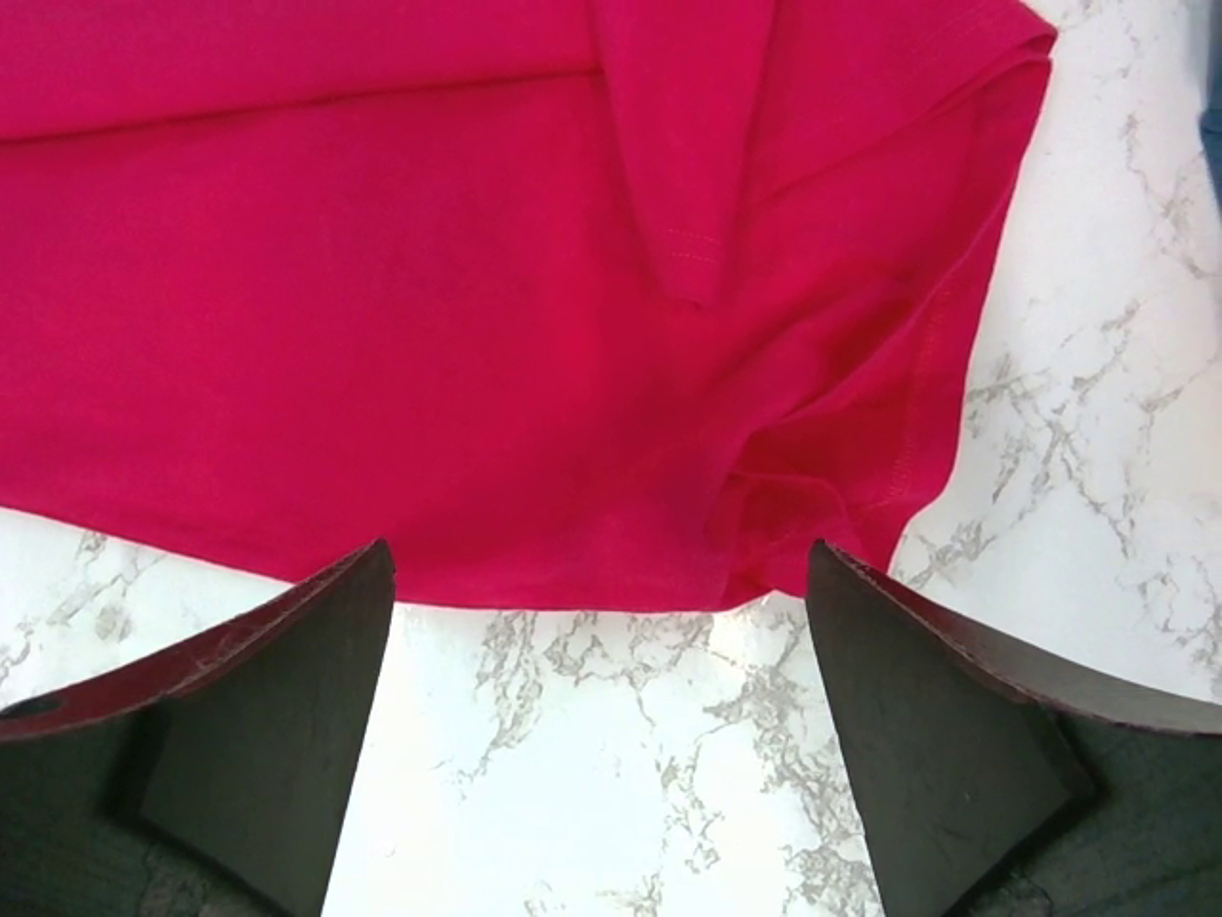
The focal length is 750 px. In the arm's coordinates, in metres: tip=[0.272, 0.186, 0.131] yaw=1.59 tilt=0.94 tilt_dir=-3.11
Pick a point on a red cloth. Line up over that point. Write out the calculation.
Red cloth: pixel (583, 300)
Going straight down, the gripper lands at: (604, 545)
Error right in the image: about -0.007 m
Error up in the image: about 0.085 m
Image right, in the arm's axes = (cos(yaw), sin(yaw)) = (cos(1.59), sin(1.59)) = (-0.019, 1.000)
Image up, in the arm's axes = (-sin(yaw), cos(yaw)) = (-1.000, -0.019)
Move = error right * image right + error up * image up = -0.007 * (-0.019, 1.000) + 0.085 * (-1.000, -0.019) = (-0.085, -0.009) m
Target = tip + move = (0.272, 0.186) + (-0.085, -0.009) = (0.187, 0.177) m
Distance to move = sqrt((-0.085)^2 + (-0.009)^2) = 0.085 m
Lined up to begin with (within 0.02 m)? 0.085 >= 0.02, so no
